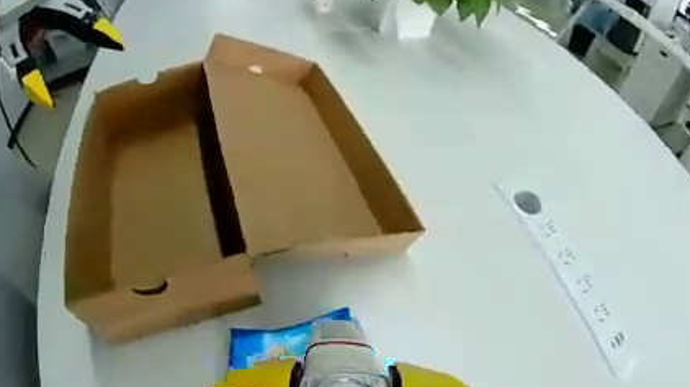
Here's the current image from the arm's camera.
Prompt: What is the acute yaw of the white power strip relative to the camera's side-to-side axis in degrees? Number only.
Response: 67

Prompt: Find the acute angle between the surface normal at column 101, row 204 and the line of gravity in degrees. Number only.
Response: 86

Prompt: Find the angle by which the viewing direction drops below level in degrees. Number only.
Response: 50

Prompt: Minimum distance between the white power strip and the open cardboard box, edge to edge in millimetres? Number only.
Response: 151

